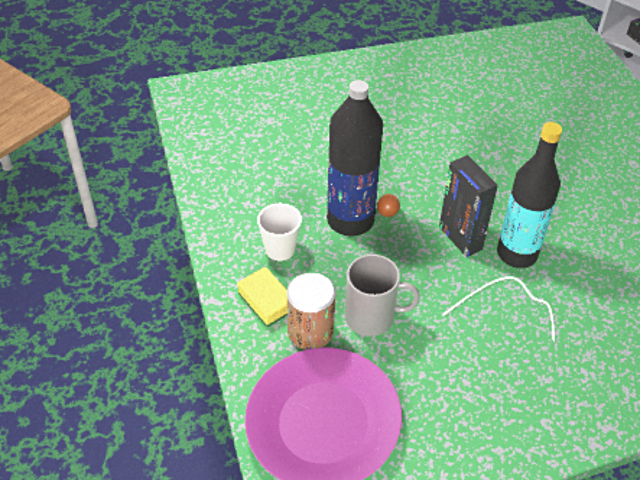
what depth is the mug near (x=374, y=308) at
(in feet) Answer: ~4.3 ft
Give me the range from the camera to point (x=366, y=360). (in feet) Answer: ~4.3 ft
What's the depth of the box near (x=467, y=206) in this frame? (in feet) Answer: ~4.6 ft
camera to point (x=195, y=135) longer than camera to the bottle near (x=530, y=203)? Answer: Yes
